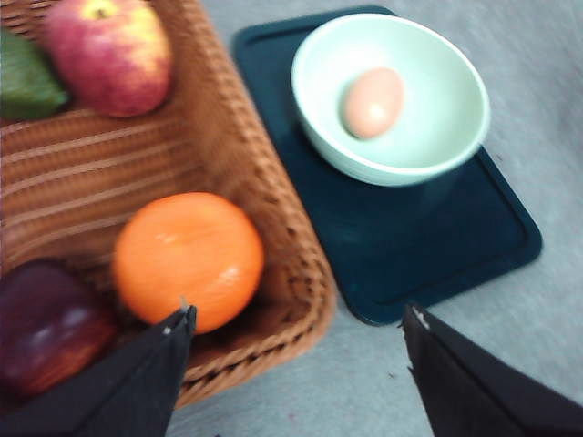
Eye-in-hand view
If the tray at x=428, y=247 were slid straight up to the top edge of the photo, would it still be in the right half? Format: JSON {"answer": "yes"}
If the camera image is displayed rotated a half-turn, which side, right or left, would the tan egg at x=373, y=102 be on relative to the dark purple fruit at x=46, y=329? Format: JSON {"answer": "left"}
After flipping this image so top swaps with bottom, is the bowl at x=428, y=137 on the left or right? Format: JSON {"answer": "right"}
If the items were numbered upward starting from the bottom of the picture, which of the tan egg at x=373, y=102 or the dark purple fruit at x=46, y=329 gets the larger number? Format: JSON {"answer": "the tan egg"}
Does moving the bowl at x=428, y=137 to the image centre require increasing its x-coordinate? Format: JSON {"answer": "no"}
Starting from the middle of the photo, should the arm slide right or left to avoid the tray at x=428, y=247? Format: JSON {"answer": "left"}
